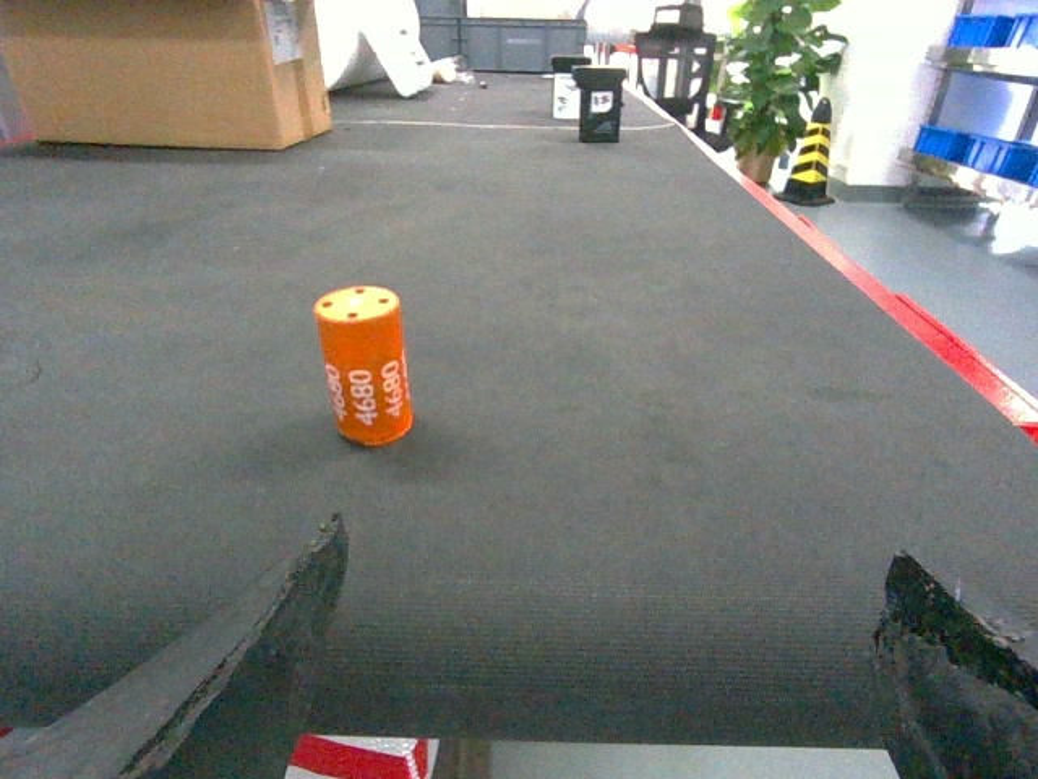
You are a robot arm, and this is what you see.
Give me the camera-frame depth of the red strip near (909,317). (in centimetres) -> 56.4 centimetres from the camera.
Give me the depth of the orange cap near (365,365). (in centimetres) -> 34.3 centimetres from the camera.
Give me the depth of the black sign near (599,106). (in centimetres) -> 122.2 centimetres from the camera.
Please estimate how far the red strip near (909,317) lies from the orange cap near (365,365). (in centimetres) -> 47.4 centimetres or so.
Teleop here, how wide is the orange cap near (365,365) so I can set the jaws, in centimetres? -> Probably around 4.3 centimetres.
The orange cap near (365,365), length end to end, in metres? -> Estimated 0.091 metres.
